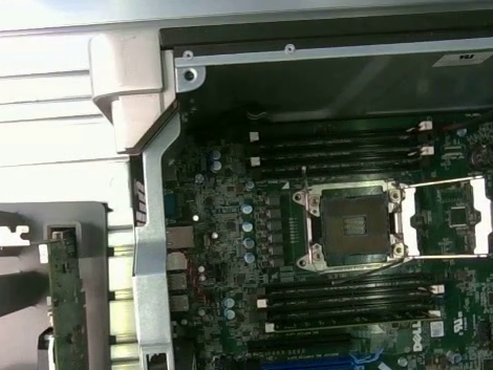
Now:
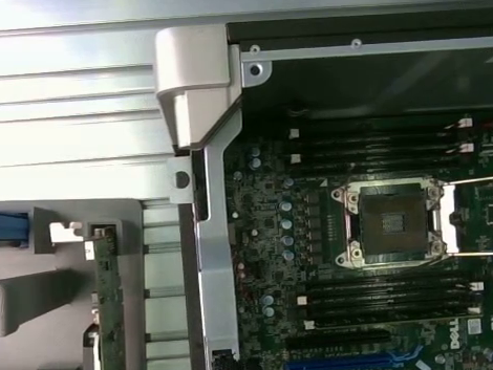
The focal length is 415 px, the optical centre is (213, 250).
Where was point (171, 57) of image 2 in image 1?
[105, 62]
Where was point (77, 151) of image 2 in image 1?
[41, 154]
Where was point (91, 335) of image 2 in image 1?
[47, 338]
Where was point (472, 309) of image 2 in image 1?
[433, 312]
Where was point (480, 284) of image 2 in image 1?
[441, 287]
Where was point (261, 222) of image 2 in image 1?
[223, 225]
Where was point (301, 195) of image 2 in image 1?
[262, 198]
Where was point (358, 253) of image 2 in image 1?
[319, 255]
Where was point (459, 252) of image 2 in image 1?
[421, 254]
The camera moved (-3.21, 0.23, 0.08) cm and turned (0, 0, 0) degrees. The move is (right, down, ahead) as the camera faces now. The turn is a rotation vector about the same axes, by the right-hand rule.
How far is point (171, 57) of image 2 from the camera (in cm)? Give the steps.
Match in image 1: (105, 62)
Lens distortion: small
With the camera's turn undone = (105, 62) rotated by (0, 0, 0) degrees = (105, 62)
Shift in x = 105 - 171 = -66 px
Pixels from centre = 105 - 213 = -108 px
Depth = (focal length * move right - pixels from centre * move ahead) / shift = (415 * (-3.21) - (-108) * 0.08) / (-66) = (-1332.15 - (-8.64)) / (-66) = -1323.51 / (-66) = 20.1 cm
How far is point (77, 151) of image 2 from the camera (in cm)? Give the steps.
Match in image 1: (41, 154)
Lens distortion: small
With the camera's turn undone = (41, 154) rotated by (0, 0, 0) degrees = (41, 154)
Shift in x = 41 - 77 = -36 px
Pixels from centre = 41 - 213 = -172 px
Depth = (focal length * move right - pixels from centre * move ahead) / shift = (415 * (-3.21) - (-172) * 0.08) / (-36) = (-1332.15 - (-13.76)) / (-36) = -1318.39 / (-36) = 36.6 cm
